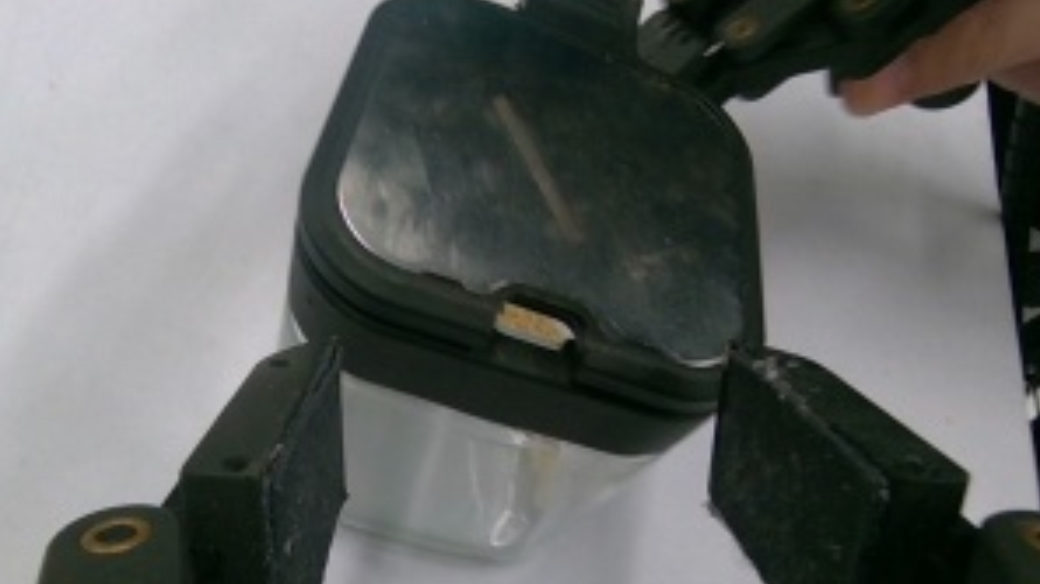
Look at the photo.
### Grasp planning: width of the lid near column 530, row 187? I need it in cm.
7.3 cm

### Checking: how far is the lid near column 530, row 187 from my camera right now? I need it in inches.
5.0 in

